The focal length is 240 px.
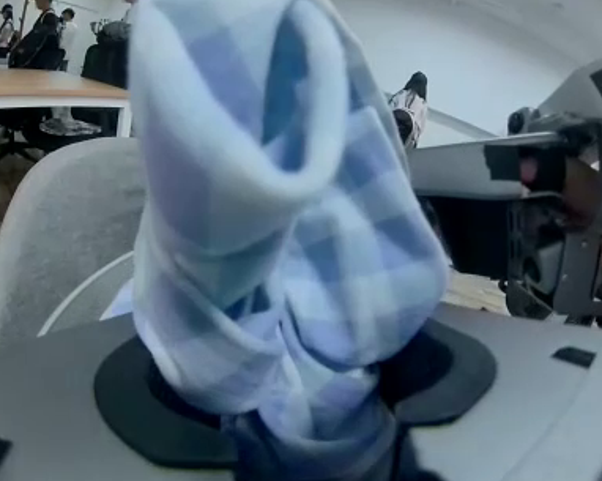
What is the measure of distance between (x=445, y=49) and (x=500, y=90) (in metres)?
0.923

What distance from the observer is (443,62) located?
7.119 feet

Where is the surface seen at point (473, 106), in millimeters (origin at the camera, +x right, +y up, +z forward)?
(2257, 1599, 2321)

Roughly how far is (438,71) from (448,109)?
0.507 meters

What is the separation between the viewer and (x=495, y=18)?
1678mm

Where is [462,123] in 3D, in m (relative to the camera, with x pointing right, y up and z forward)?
(2.138, 1.415, 2.484)

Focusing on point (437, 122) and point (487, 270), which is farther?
point (437, 122)

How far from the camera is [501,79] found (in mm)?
2054

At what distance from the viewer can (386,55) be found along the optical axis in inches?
90.76

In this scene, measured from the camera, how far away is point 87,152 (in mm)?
205

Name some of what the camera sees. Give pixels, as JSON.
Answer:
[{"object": "cloth", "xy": [271, 212]}]

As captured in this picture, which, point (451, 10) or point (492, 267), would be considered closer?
point (492, 267)

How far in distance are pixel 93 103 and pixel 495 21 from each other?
4.215 m

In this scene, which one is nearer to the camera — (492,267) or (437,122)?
(492,267)

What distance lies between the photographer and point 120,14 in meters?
2.386

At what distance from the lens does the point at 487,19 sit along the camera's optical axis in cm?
172.7

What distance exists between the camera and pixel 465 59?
2.073m

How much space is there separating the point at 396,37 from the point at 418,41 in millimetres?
295
